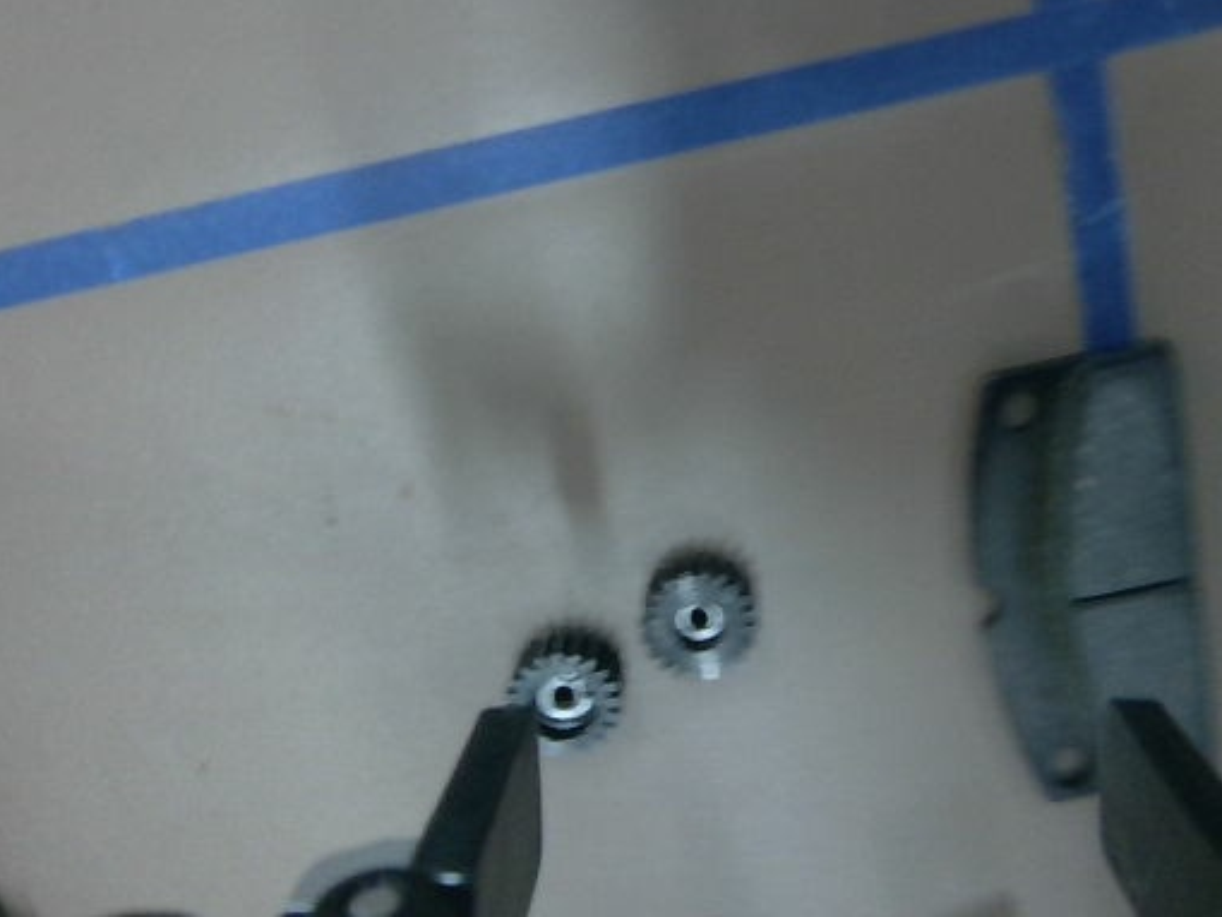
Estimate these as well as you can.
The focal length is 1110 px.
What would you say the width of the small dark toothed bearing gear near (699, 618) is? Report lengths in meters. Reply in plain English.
To fit around the small dark toothed bearing gear near (699, 618), the fingers should spread 0.02 m.
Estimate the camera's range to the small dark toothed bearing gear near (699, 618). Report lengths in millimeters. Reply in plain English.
From where the picture was taken, the small dark toothed bearing gear near (699, 618) is about 206 mm away.
